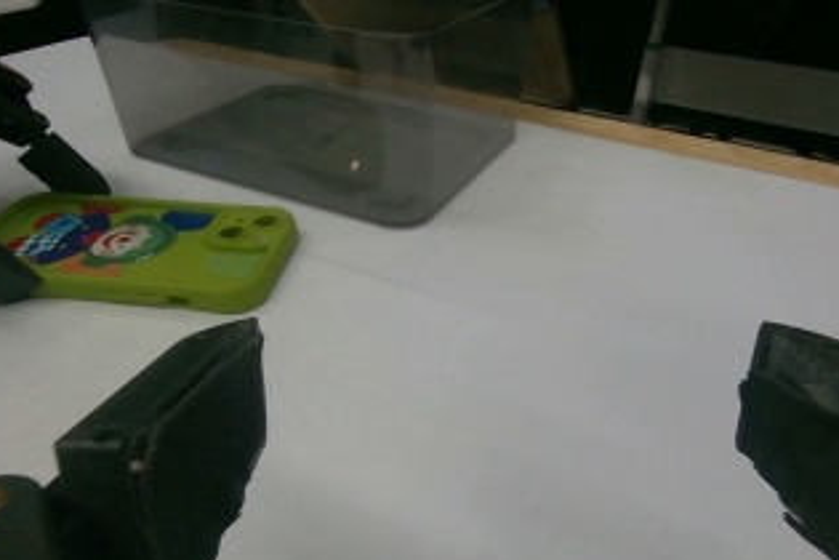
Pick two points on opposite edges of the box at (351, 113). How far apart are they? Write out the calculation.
Real span ≈ 24.4 cm
Opposite edges: (118, 113), (507, 113)
Apparent span = 507 − 118 = 389 px
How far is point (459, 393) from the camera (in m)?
0.224
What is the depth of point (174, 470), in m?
0.066
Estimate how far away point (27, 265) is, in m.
0.249
